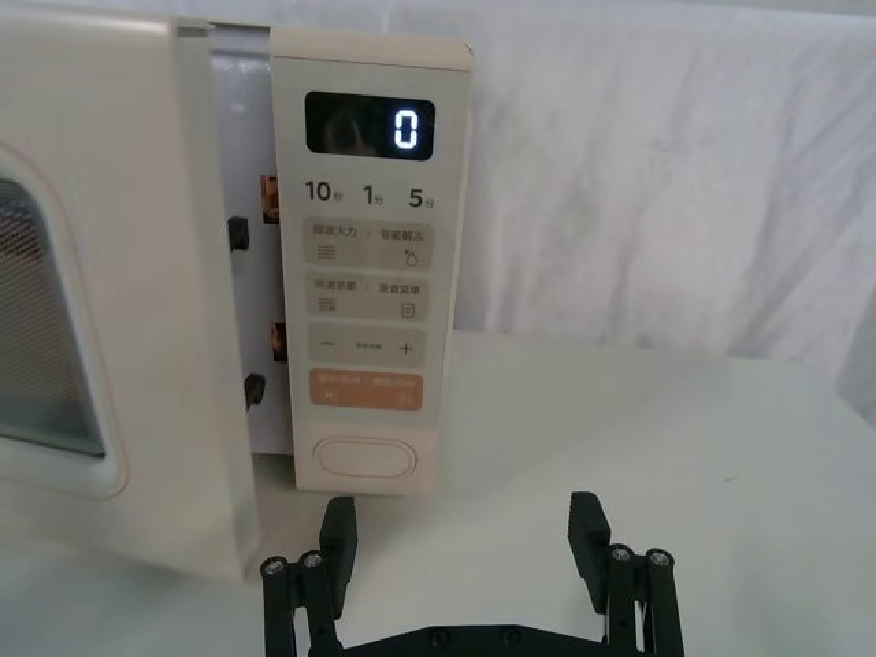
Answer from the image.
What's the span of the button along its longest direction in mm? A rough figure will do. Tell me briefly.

65mm, roughly.

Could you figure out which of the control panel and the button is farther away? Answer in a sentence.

The button is more distant.

